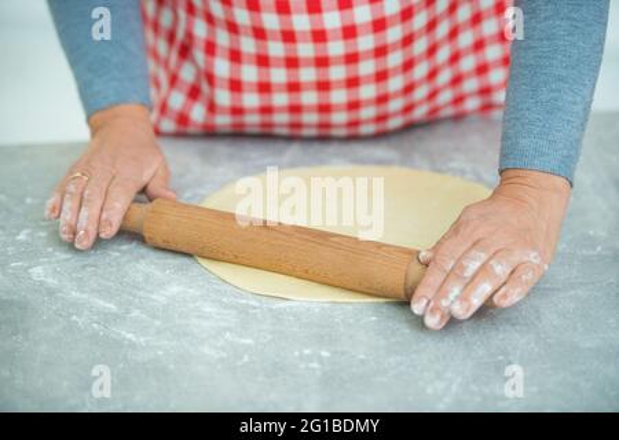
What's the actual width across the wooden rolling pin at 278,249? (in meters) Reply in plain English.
The span of the wooden rolling pin at 278,249 from edge to edge is 0.048 m.

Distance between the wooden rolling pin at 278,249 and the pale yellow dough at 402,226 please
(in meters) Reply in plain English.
In the real scene, the wooden rolling pin at 278,249 and the pale yellow dough at 402,226 are separated by 0.163 m, point to point.

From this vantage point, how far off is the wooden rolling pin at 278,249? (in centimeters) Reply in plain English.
The wooden rolling pin at 278,249 appears at a camera distance of 128.3 cm.

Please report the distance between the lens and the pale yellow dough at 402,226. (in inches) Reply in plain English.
The z-distance from the camera to the pale yellow dough at 402,226 is 54.2 in.

